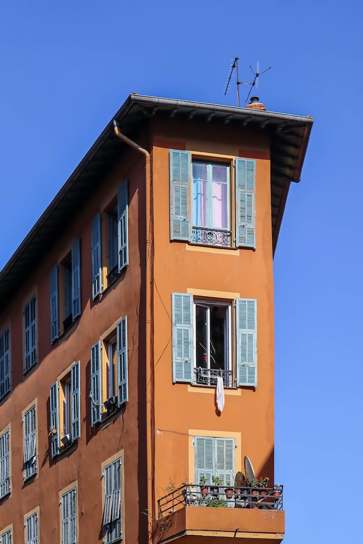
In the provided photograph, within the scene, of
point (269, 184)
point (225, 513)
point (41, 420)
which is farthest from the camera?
point (41, 420)

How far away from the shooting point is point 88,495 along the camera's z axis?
27578 mm

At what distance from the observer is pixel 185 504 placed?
2311 centimetres

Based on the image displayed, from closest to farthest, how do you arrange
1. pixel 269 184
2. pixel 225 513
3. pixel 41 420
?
pixel 225 513
pixel 269 184
pixel 41 420

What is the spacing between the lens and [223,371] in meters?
25.0

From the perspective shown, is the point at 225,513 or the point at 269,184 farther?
the point at 269,184

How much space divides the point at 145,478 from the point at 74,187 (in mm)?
7788

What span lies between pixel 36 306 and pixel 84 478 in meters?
6.35

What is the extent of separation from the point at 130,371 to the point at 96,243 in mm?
3879

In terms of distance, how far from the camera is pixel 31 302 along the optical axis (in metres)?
33.5

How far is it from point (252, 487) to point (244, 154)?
23.8 ft

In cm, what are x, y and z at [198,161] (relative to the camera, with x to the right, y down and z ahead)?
(34, -230, 2622)

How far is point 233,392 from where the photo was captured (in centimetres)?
2481

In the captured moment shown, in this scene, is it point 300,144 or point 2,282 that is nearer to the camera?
point 300,144

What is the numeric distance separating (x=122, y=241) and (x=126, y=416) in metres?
3.77

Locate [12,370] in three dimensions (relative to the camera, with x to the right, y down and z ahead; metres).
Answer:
(-4.71, 2.74, 35.12)

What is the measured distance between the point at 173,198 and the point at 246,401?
437cm

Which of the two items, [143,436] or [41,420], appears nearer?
[143,436]

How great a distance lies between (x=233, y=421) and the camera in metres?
24.7

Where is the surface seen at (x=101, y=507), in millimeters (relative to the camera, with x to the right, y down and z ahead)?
(-1687, 4984, 26703)

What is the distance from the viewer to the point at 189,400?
80.5 feet

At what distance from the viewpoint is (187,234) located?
83.8ft

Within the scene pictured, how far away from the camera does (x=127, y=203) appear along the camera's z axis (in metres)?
26.7
